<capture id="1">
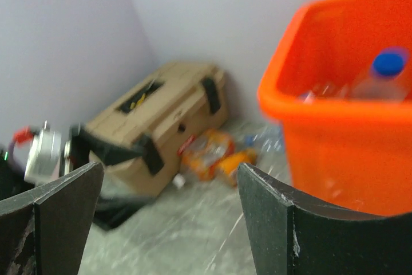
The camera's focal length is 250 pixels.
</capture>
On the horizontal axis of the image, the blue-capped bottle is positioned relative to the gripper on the right.
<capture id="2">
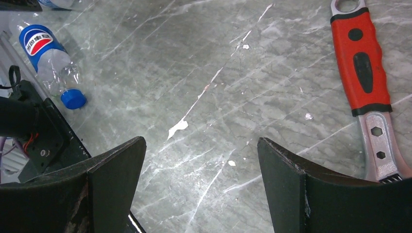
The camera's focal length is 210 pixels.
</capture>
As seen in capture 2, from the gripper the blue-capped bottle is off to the left.
